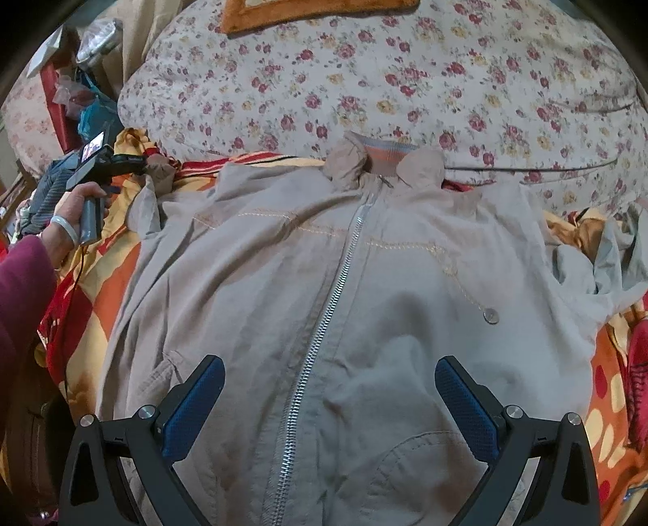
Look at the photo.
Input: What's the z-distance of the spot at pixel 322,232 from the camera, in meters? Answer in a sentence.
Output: In this image, the depth of the spot at pixel 322,232 is roughly 0.225 meters.
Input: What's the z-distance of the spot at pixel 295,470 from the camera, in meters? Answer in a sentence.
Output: In this image, the depth of the spot at pixel 295,470 is roughly 0.105 meters.
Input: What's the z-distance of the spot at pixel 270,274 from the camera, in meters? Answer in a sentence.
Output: In this image, the depth of the spot at pixel 270,274 is roughly 0.195 meters.
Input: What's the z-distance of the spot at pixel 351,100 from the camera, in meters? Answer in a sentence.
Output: In this image, the depth of the spot at pixel 351,100 is roughly 0.310 meters.
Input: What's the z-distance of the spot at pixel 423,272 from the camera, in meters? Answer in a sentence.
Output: In this image, the depth of the spot at pixel 423,272 is roughly 0.183 meters.
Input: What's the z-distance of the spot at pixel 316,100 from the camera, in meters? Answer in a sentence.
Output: In this image, the depth of the spot at pixel 316,100 is roughly 0.328 meters.
